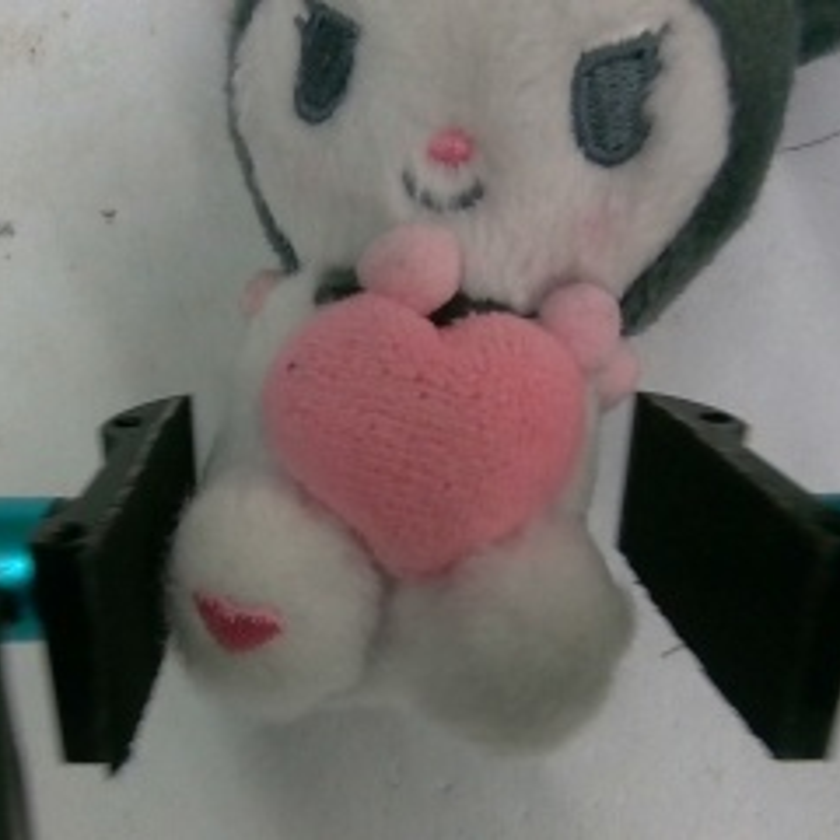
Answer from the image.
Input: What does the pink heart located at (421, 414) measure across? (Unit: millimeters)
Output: 26 millimeters
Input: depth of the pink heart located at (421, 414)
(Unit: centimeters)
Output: 6.5 centimeters
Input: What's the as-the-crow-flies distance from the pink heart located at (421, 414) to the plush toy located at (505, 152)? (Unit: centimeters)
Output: 2.8 centimeters
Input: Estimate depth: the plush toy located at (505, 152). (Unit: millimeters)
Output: 72 millimeters
